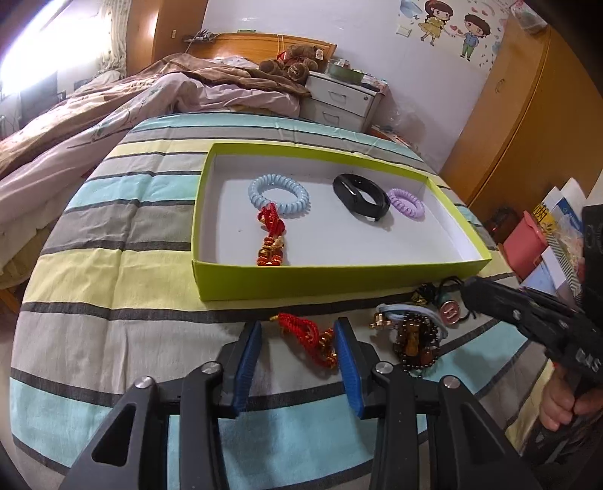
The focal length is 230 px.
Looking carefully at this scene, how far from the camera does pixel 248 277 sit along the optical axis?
116 mm

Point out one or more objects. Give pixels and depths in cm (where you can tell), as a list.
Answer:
- purple coil tie [406, 202]
- green box [302, 281]: 12.8 cm
- round pink charm [450, 311]: 15.9 cm
- black band [361, 197]
- unmade bed [113, 102]
- blue coil hair tie [278, 195]

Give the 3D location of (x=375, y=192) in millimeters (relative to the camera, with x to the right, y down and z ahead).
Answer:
(85, -79, 240)

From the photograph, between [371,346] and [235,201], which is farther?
[235,201]

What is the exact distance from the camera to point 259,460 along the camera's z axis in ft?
0.261

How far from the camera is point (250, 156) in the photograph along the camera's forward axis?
21.0 cm

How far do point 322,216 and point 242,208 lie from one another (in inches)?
2.70

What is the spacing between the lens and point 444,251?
0.222 metres

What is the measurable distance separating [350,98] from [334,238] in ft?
4.015

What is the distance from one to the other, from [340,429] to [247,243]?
0.437ft

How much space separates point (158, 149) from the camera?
224 mm

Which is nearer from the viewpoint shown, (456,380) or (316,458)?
(456,380)

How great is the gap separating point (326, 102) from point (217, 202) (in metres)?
1.250

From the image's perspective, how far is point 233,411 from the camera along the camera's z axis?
0.064 m

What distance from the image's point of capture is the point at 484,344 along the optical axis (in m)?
0.154

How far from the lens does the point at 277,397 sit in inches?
4.08

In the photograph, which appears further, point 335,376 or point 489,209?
point 489,209

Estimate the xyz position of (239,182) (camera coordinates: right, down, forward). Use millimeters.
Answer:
(-57, -78, 207)
